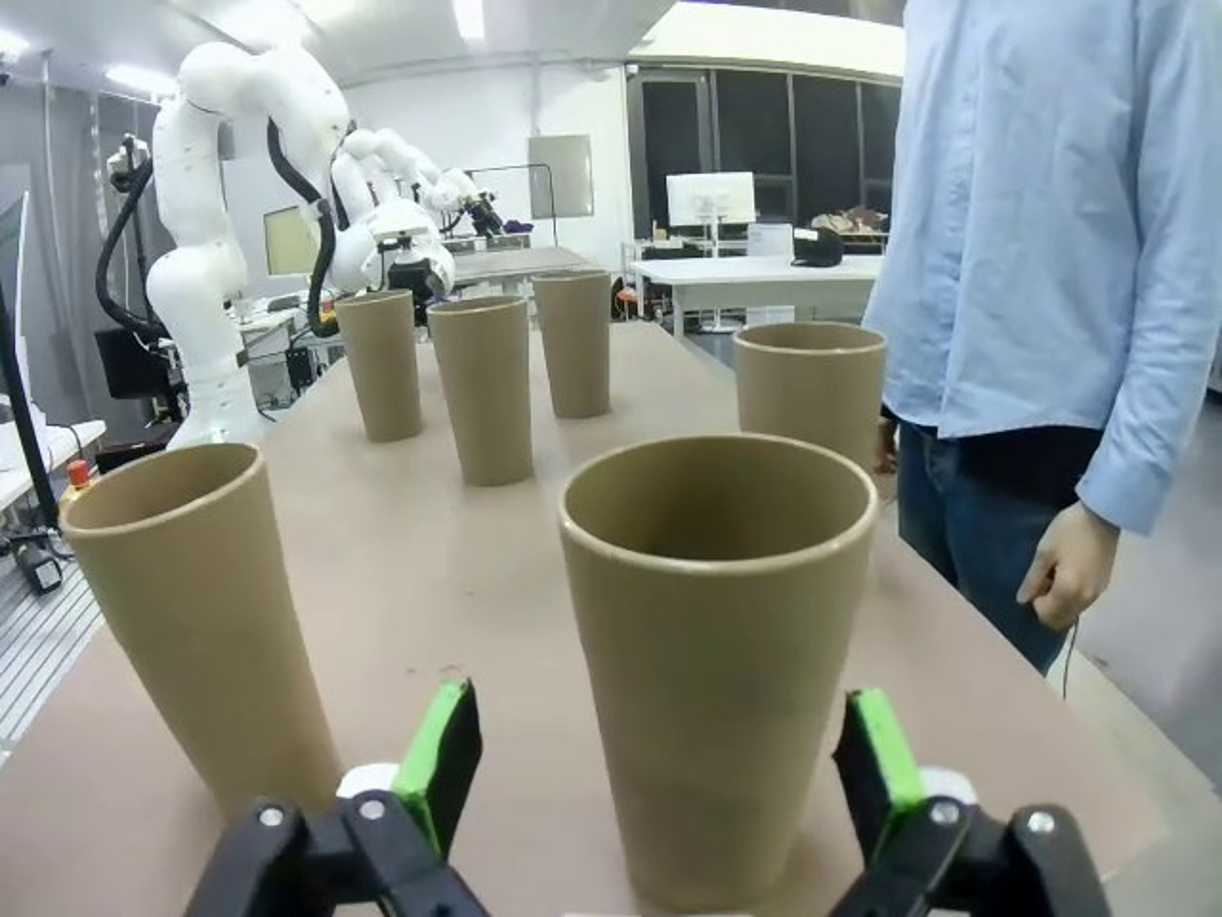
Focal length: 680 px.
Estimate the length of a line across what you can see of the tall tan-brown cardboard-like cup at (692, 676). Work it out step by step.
Physical span ≈ 7.2 cm
Edge pixels: (593, 693), (846, 651)
Span in the image = √((846 - 593)² + (693 - 651)²) = 256 px
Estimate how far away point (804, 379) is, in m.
0.332
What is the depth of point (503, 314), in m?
0.538
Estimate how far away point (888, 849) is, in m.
0.083
